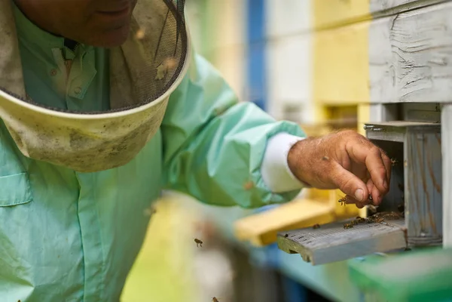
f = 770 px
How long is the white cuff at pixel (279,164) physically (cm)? 9.0 cm
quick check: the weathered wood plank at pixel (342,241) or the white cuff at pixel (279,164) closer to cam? The weathered wood plank
